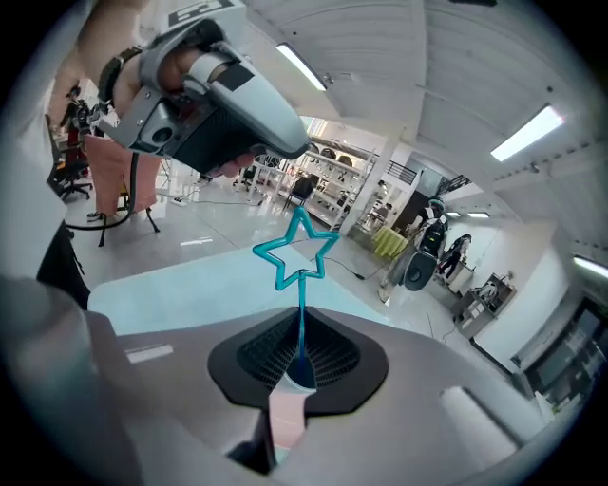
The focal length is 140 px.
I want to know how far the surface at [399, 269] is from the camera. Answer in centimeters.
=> 155.2 cm
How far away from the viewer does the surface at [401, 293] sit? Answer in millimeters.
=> 2050 mm
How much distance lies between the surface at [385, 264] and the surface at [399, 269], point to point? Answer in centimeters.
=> 141.9 cm
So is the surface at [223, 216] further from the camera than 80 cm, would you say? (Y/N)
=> Y
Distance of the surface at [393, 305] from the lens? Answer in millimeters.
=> 1699 mm
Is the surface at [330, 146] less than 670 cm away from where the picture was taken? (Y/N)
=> Y
